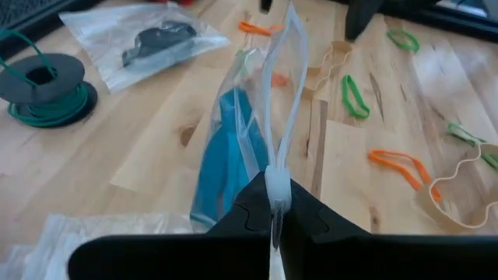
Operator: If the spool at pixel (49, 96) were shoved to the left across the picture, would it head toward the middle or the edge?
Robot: the edge
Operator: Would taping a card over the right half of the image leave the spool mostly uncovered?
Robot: yes
